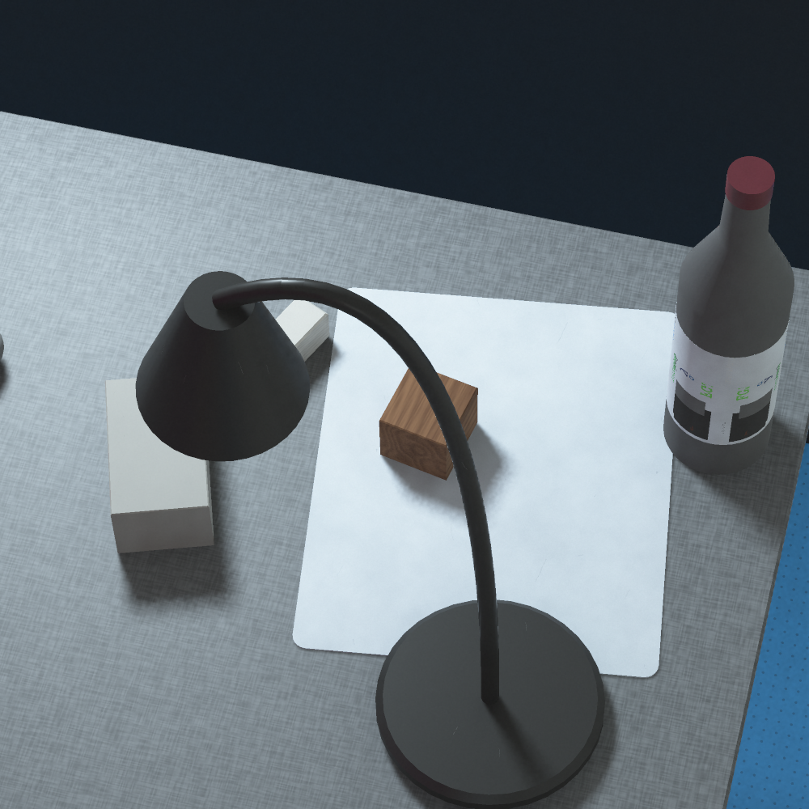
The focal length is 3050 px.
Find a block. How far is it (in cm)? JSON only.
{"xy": [420, 427], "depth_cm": 212.1}
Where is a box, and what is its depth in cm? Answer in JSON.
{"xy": [152, 482], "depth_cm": 209.4}
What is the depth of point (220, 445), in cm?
174.4
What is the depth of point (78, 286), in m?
2.248
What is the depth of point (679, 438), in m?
2.138
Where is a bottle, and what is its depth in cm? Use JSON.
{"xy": [730, 332], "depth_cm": 200.1}
